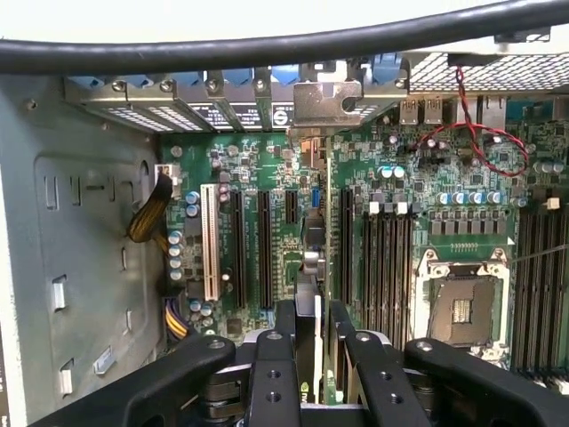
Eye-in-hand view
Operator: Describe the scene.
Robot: A black gripper reaches into an open computer case with green circuit boards inside. A processor socket in a metal frame sits on the right among long dark memory slots, and a bare metal panel is on the left. A thick black cable crosses the top of the view, and a thin red wire loops at the upper right.
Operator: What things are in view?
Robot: A black gripper, green circuit boards, a processor socket, memory slots, expansion slots, a metal case, a thick black cable, a red wire and bundled wires.
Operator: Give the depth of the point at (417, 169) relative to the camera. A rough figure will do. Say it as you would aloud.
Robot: twenty-seven centimetres
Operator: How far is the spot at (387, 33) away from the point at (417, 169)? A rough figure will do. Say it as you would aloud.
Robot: nineteen centimetres
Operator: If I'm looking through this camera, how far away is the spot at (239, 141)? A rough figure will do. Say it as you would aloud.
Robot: twenty-six centimetres
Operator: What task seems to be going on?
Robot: Handling a card inside a computer
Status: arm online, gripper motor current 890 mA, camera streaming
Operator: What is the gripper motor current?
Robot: 890 mA
